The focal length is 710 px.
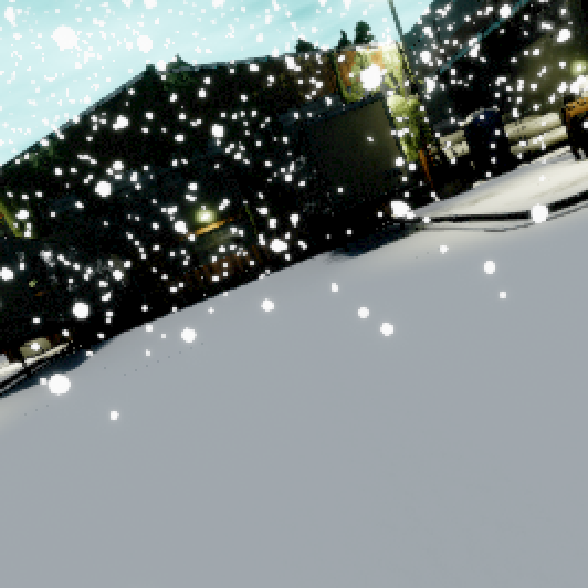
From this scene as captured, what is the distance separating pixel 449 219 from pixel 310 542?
17.8 m

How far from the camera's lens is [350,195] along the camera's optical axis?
2279cm

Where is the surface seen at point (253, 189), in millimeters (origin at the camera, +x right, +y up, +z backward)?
(-1761, 4980, -37757)

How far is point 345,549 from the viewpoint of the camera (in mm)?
4200

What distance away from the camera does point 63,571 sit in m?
5.90

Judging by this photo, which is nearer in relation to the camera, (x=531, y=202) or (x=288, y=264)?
(x=531, y=202)

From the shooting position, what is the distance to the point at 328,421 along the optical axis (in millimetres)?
7015

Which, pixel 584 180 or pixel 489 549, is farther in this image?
pixel 584 180

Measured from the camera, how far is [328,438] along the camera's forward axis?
6492mm

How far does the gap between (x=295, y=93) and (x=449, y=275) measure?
87.8ft

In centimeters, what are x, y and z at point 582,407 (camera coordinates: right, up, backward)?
(208, -81, -478)

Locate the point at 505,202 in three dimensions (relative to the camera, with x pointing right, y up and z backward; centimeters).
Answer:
(563, 235, -1871)

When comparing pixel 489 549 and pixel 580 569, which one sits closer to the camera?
pixel 580 569

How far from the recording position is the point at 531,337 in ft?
23.0

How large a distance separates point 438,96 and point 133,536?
5608 centimetres

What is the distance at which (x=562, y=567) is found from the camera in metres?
3.10

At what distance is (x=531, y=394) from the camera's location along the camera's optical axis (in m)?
5.45

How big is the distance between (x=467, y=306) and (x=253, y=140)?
96.0 feet

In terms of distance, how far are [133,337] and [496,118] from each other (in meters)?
18.9

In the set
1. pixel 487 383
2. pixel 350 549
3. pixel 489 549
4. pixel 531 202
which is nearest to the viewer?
pixel 489 549

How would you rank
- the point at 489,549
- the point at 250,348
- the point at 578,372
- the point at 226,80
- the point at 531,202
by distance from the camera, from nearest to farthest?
the point at 489,549, the point at 578,372, the point at 250,348, the point at 531,202, the point at 226,80

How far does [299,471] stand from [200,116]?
110 ft

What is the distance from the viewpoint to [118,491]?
7.57m
